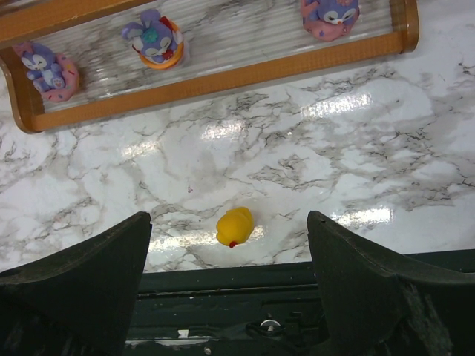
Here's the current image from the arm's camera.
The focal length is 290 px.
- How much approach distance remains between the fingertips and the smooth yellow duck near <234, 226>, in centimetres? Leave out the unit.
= 8.7
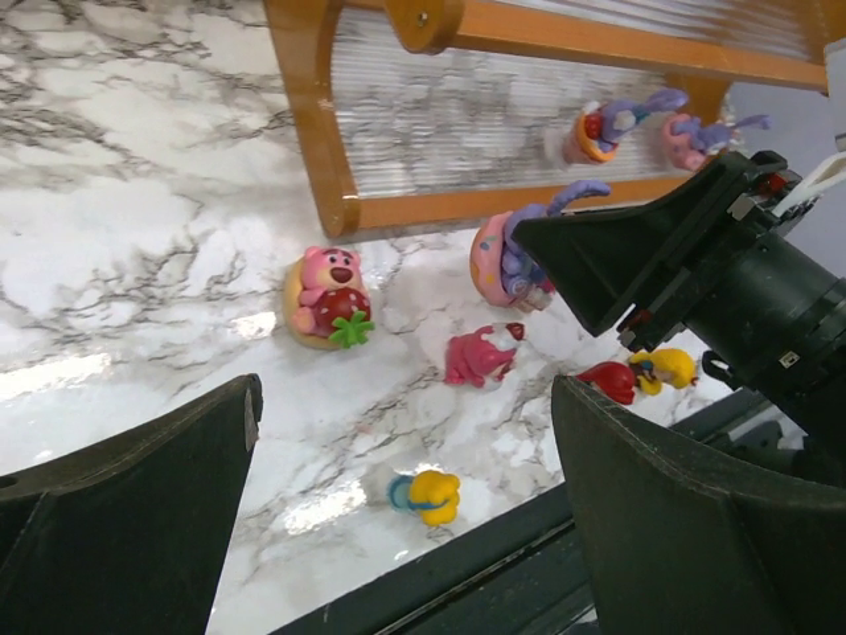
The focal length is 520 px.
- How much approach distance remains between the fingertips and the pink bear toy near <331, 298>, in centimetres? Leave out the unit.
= 11.7
